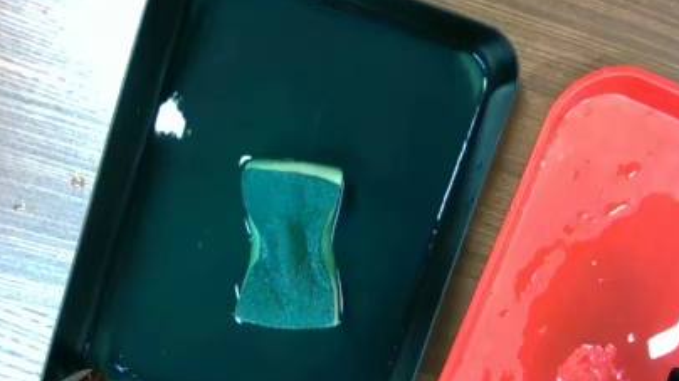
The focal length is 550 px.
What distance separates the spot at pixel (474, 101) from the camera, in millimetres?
313 millimetres
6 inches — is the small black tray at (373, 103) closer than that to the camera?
No
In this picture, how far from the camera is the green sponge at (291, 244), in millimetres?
293 millimetres
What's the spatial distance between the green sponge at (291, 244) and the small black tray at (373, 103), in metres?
0.092 metres
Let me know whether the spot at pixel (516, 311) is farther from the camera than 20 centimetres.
Yes
